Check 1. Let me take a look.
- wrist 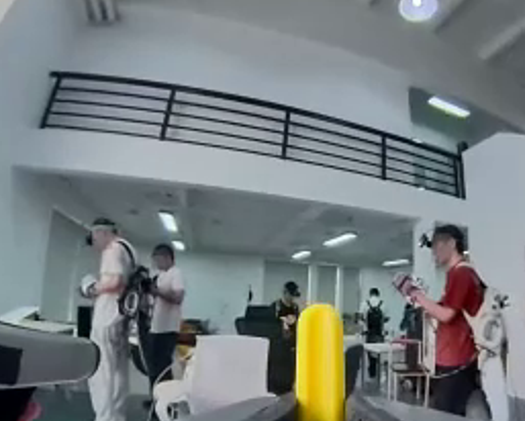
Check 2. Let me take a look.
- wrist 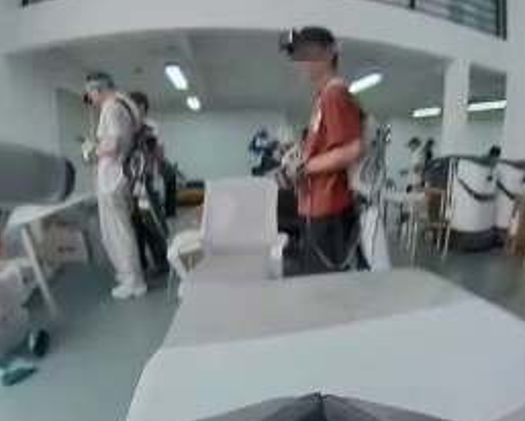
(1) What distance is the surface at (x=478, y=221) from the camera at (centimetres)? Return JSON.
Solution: {"answer_cm": 266}
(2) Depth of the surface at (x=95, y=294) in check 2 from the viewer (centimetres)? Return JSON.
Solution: {"answer_cm": 245}
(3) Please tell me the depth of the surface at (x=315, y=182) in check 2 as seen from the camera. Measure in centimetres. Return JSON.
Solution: {"answer_cm": 131}
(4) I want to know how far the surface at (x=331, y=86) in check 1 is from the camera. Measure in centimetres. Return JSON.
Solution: {"answer_cm": 425}
